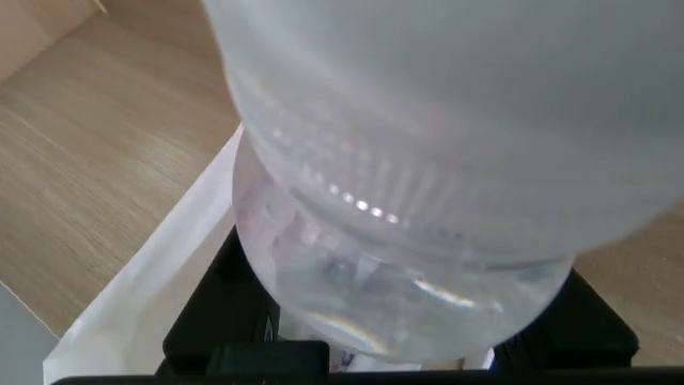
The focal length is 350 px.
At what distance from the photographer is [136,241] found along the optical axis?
0.323 metres

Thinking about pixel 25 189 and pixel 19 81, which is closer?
pixel 25 189

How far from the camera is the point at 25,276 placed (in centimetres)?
31.5

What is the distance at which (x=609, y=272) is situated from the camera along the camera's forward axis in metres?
0.275

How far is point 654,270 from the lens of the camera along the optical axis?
27.3 cm

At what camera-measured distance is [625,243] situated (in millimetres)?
285

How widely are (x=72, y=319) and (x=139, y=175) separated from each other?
0.474 feet

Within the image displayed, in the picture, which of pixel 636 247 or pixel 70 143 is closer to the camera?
pixel 636 247

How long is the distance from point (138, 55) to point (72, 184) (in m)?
0.207

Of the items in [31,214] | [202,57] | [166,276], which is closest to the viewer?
[166,276]

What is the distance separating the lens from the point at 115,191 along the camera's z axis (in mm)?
355

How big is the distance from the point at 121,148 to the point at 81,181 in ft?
0.170

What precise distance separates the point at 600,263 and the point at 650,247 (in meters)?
0.045

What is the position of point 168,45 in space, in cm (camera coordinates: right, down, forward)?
(-23.8, -20.0, 47.6)

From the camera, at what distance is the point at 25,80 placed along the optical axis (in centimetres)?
46.0

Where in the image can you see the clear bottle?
[428,160]

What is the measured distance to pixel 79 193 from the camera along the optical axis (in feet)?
1.176

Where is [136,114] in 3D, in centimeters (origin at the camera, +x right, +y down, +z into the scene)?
(-24.3, -9.0, 41.1)
